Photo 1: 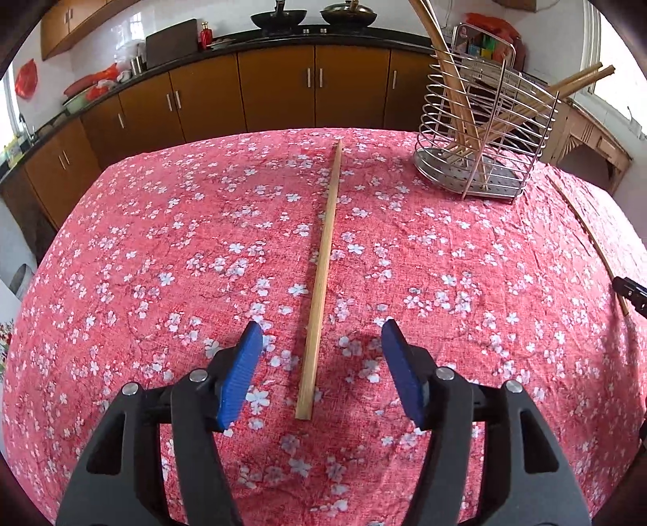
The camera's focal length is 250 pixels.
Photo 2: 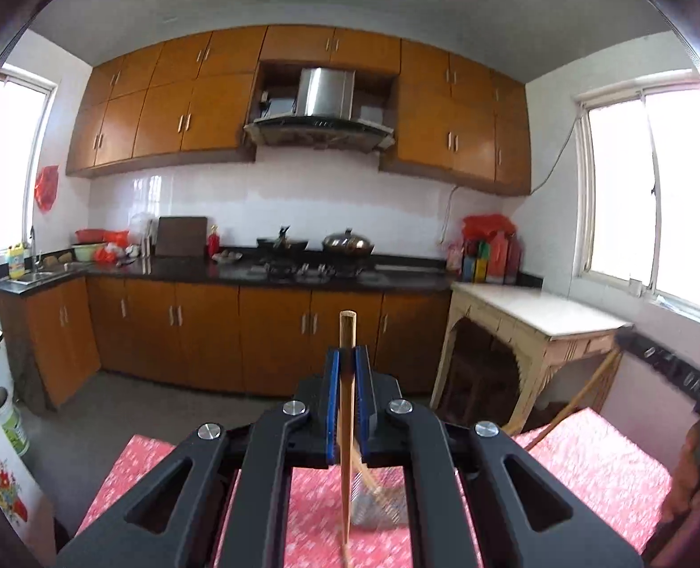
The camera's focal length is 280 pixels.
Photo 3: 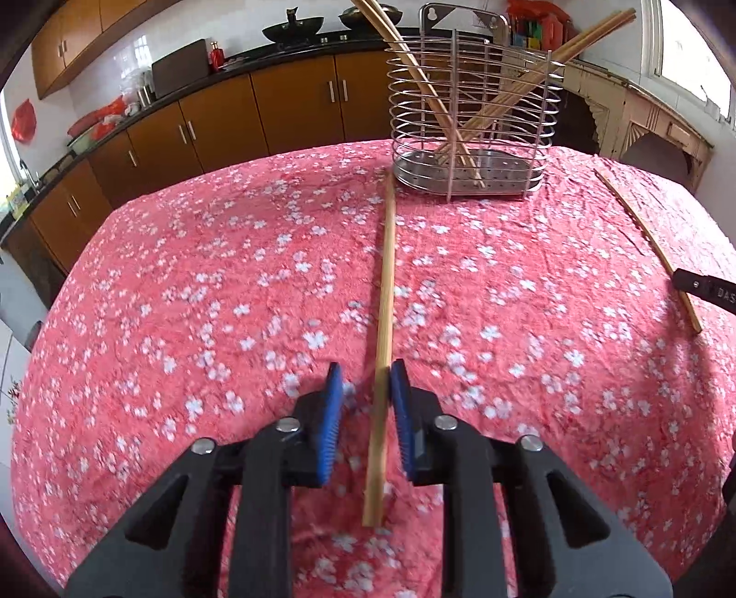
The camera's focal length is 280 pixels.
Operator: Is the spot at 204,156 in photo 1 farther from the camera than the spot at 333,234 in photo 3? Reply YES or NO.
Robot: YES
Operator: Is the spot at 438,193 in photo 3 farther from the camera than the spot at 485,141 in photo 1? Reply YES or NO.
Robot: YES
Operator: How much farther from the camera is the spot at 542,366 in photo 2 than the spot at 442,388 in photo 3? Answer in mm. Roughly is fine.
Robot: 610 mm
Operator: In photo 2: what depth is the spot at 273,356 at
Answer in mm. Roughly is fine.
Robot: 1423 mm
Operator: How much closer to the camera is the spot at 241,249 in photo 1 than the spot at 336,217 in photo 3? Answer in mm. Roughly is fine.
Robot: 48 mm
